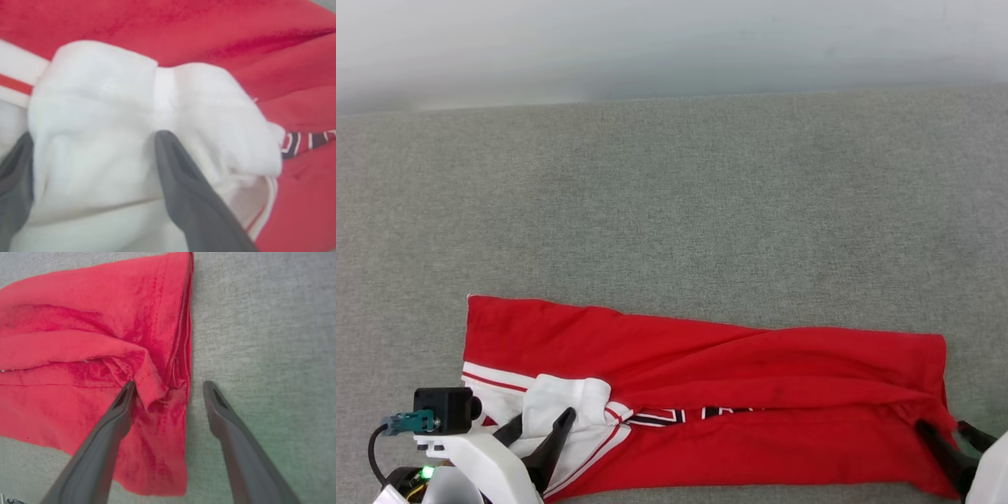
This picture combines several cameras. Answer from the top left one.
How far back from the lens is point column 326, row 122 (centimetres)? 17.5 centimetres
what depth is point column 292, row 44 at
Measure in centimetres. 16.8 centimetres
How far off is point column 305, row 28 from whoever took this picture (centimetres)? 16.8 centimetres
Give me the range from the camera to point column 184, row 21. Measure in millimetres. 137 millimetres
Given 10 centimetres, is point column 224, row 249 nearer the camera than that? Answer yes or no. yes
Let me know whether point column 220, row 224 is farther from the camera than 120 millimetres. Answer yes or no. no
